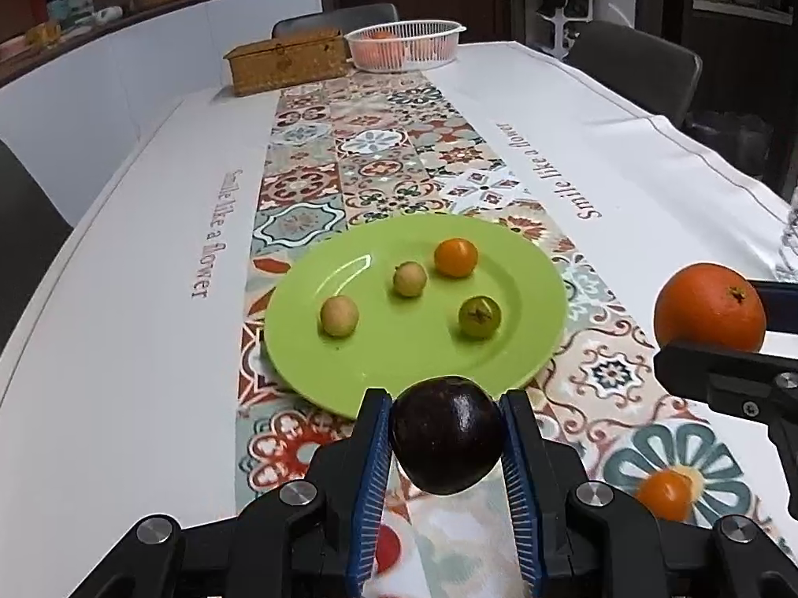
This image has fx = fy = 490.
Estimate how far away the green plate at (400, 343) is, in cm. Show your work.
Real size ≈ 21.4 cm
Edges: (264, 333), (564, 289)
Size in the image = √((564 - 264)² + (333 - 289)²) = 303 px
Depth = focal length · real size / size in the image = 490 · 21.4 / 303 = 34.6 cm
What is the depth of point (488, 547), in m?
0.22
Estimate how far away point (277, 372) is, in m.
0.29
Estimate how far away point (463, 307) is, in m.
0.32
